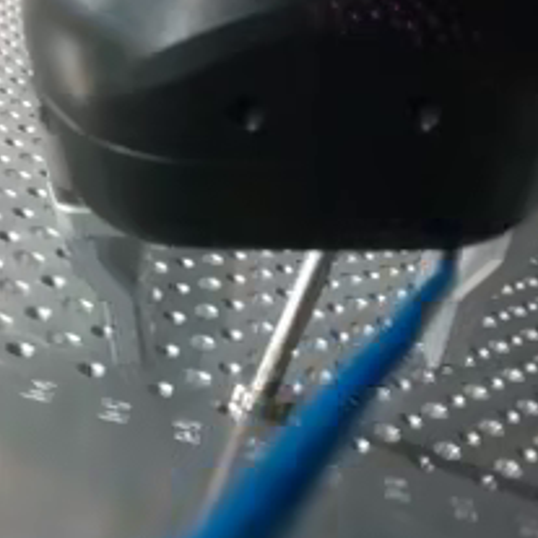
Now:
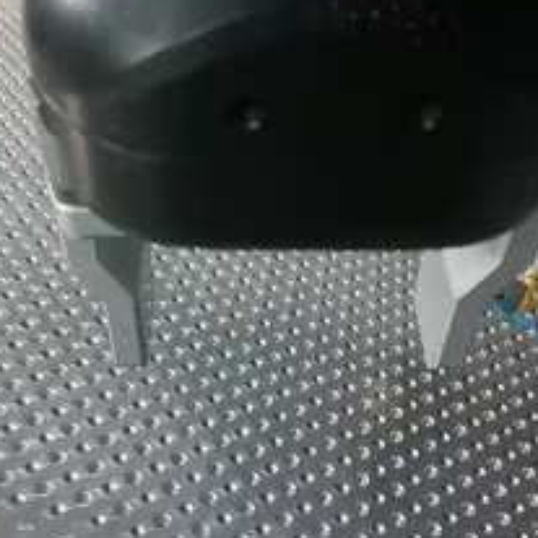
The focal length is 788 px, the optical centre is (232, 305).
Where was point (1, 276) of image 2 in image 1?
out of view
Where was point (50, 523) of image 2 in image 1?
out of view
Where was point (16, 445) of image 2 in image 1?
out of view
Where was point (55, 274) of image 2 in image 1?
out of view
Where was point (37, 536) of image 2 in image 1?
out of view
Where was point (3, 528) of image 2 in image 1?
out of view
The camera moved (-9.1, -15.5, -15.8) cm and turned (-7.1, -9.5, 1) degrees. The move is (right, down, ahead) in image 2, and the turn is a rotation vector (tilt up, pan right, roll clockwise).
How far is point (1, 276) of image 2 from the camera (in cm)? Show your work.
Match in image 1: out of view, so can't triangulate
Depth ≈ 50.5 cm
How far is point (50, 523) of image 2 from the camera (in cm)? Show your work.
Match in image 1: out of view, so can't triangulate
Depth ≈ 37.6 cm
